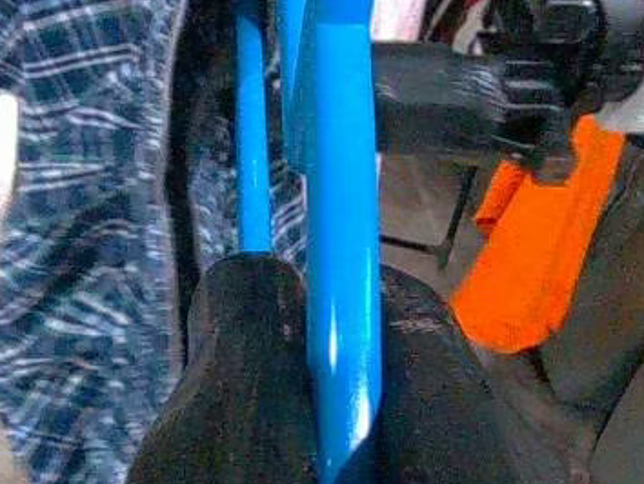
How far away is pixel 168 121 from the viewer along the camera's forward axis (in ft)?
0.596

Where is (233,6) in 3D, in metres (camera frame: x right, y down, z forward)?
(-0.020, -0.052, 0.162)

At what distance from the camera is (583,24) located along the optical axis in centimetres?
18.5

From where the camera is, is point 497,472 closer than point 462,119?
Yes

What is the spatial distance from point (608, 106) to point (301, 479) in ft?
0.578

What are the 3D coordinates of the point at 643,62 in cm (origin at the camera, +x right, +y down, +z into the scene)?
(8.0, -4.5, 19.2)

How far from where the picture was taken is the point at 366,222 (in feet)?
0.237

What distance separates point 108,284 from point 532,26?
149 mm

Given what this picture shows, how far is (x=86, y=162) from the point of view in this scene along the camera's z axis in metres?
0.223

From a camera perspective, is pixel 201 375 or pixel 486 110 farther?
pixel 486 110

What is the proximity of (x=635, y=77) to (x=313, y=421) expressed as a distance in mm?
162

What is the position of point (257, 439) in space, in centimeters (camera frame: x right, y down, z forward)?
(-0.5, 1.6, 6.1)

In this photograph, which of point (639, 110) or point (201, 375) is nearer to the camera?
point (201, 375)

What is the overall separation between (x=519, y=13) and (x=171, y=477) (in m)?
0.164

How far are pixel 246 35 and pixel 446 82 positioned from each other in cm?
5.3

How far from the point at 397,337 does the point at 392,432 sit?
0.011 meters

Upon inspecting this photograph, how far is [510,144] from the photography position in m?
0.189

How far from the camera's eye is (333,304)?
6.8cm

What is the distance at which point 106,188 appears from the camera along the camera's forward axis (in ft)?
0.735

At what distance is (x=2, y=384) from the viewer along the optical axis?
262 millimetres

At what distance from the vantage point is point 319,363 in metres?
0.067
